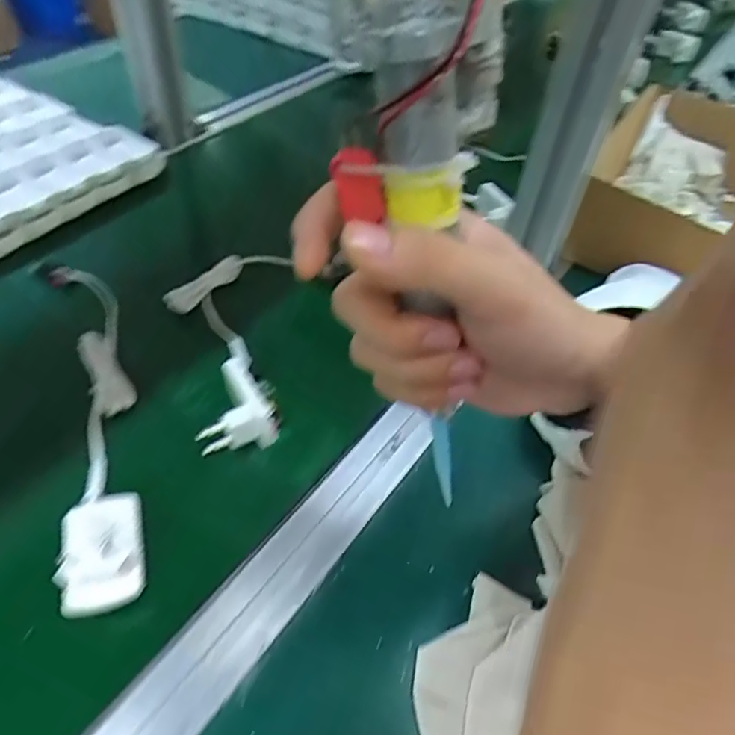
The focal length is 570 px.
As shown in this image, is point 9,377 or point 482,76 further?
point 9,377

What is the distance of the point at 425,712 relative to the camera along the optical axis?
0.29 metres

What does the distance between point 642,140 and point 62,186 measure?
0.61 metres

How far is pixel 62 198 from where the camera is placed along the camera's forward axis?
559 millimetres

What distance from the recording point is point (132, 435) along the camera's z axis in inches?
15.91

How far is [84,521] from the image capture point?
327 millimetres

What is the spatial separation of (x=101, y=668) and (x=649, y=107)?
751mm

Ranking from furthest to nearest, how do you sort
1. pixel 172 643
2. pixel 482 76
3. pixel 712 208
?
1. pixel 712 208
2. pixel 172 643
3. pixel 482 76

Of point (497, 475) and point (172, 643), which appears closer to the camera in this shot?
point (172, 643)

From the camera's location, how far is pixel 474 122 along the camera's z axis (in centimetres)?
19.4

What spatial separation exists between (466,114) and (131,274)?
52.4cm

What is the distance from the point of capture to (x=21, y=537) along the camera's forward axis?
46.1cm

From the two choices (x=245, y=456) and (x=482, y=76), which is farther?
(x=245, y=456)

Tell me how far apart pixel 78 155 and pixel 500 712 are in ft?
1.94

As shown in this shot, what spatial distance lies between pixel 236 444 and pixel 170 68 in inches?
17.27

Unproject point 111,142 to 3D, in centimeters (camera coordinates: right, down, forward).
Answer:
(-27.0, -23.7, 60.0)

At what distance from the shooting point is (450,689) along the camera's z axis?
11.53 inches

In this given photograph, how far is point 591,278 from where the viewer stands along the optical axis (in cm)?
56.6

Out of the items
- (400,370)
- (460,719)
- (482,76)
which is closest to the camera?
(482,76)

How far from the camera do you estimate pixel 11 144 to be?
1.913 ft

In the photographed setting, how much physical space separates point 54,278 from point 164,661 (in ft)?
1.14

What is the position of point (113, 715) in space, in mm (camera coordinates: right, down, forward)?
(-131, 180, 294)

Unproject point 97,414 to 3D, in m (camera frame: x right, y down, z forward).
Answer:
(-0.189, 0.033, 0.398)
